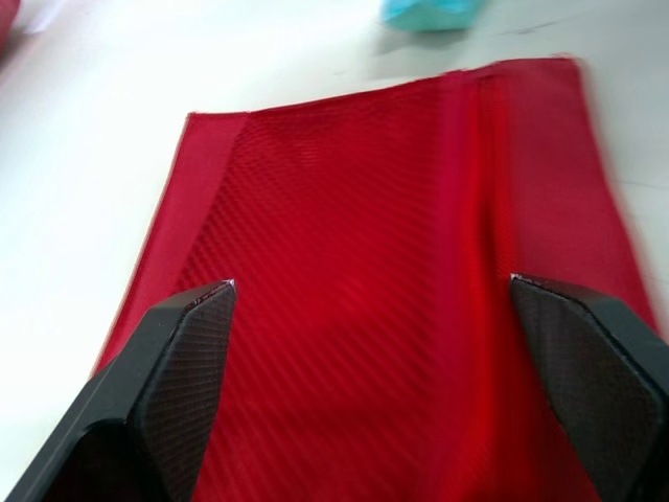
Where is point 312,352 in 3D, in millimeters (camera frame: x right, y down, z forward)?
(-7, 27, 112)

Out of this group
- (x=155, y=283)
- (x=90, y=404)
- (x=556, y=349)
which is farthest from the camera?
(x=155, y=283)

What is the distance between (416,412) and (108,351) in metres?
0.111

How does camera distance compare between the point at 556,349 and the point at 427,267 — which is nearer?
the point at 556,349

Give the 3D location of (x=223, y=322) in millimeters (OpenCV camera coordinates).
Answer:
(-26, 16, 91)

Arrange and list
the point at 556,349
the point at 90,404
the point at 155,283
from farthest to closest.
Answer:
the point at 155,283, the point at 556,349, the point at 90,404

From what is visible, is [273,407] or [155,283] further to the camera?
[155,283]

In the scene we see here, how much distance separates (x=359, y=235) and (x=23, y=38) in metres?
0.439

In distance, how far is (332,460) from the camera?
96 mm

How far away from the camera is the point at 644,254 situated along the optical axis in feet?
0.341

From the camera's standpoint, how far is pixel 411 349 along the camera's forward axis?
0.103m

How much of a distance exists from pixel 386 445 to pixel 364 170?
0.309 feet

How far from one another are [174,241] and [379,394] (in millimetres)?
108

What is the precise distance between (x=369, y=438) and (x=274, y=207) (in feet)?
0.304

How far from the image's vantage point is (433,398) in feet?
0.308

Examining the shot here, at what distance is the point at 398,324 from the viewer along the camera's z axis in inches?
4.25

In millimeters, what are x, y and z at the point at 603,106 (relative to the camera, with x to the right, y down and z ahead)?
(88, -49, 134)

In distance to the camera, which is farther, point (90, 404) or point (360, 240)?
point (360, 240)

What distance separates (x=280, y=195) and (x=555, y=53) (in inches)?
4.65

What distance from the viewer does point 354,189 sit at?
0.148m

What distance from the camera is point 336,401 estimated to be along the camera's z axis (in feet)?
0.335

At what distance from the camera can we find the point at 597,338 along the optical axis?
0.219 ft

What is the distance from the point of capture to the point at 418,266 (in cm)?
11.7
